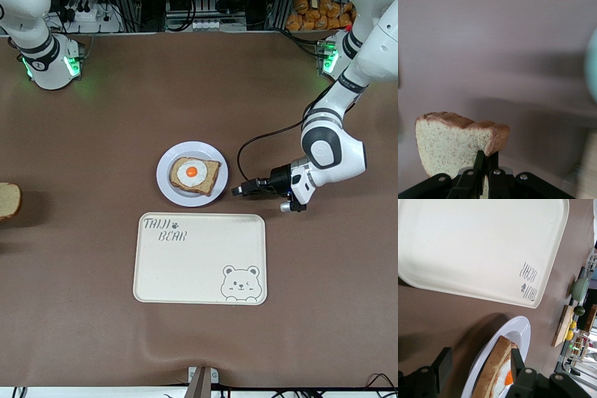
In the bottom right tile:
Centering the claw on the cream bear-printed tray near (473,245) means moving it 0.011m left and 0.124m up.
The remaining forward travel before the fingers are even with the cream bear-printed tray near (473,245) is 0.032m.
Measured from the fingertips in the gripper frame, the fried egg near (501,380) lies 0.026m right, 0.076m down and 0.089m forward.
